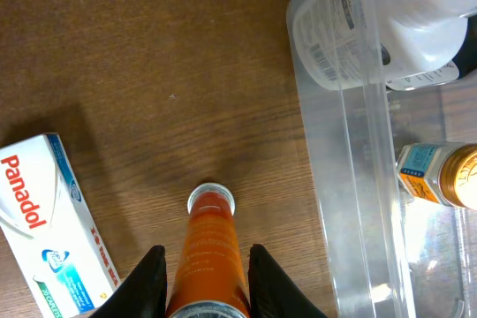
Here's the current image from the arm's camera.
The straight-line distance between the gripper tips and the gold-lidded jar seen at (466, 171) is 17.1 cm.
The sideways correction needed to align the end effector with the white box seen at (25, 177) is 11.7 cm to the left.
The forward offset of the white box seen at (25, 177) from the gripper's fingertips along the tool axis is 8.6 cm.
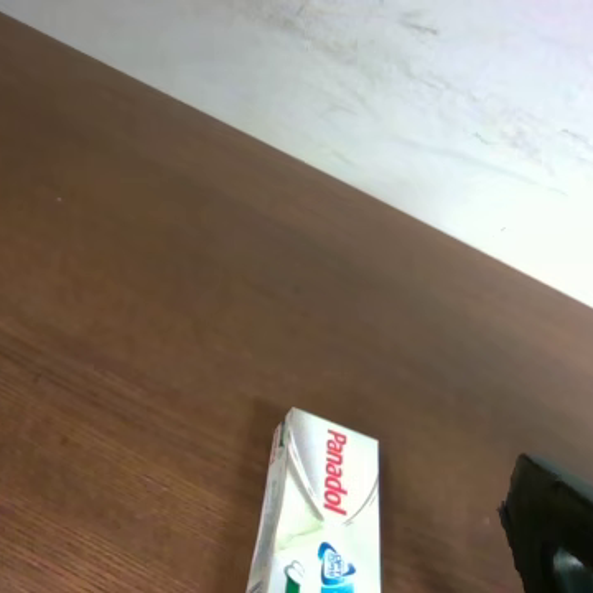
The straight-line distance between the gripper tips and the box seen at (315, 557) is 15.0 cm.
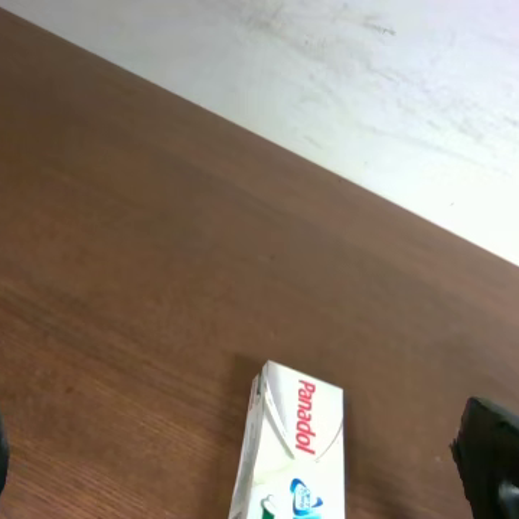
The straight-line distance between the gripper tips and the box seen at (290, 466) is 15.7 cm.
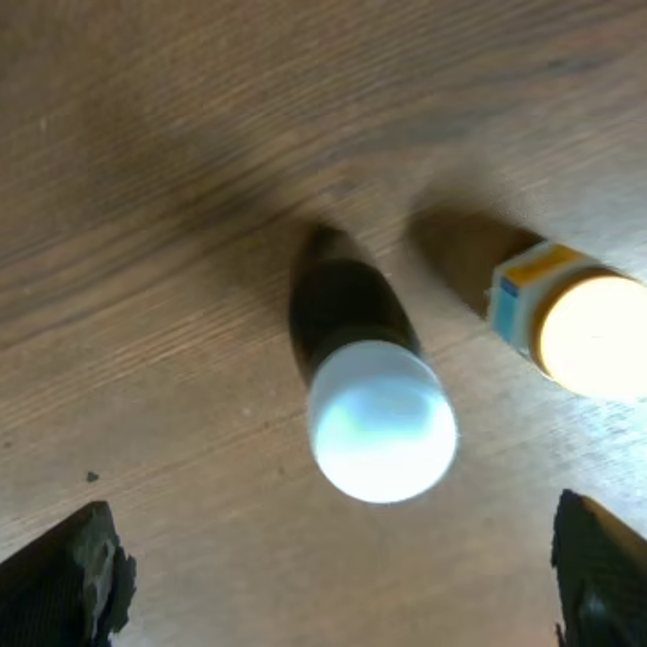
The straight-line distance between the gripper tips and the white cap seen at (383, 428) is 2.9 cm.
